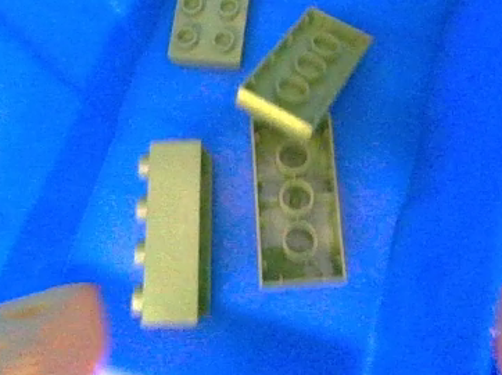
distance camera to the green legos near x=297, y=223 (m): 0.21
